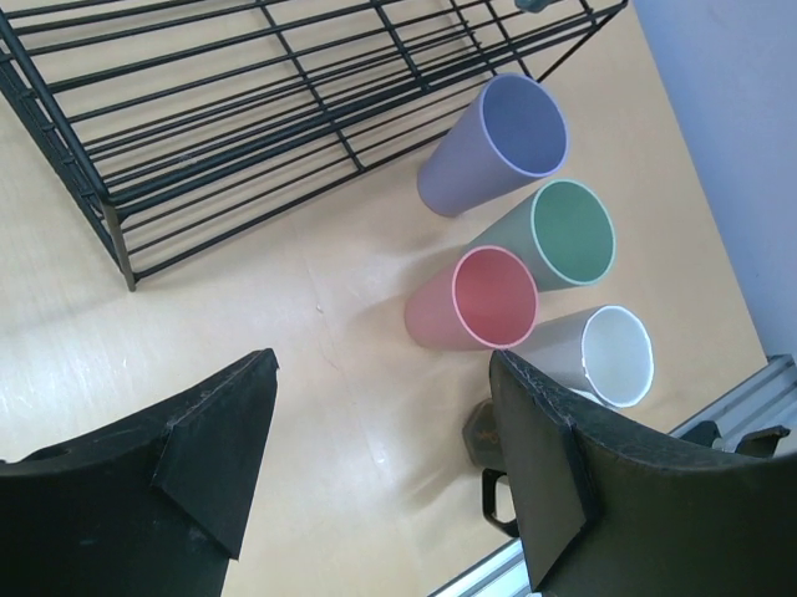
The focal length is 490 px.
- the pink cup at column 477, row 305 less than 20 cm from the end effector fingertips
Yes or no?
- No.
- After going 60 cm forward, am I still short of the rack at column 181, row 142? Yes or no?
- No.
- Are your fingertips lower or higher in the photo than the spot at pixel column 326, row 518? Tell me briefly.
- The fingertips are higher in the photo.
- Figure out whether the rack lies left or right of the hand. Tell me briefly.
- From what I can see, left.
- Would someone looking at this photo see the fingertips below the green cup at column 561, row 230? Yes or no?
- Yes.
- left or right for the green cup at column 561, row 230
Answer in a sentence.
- That's right.
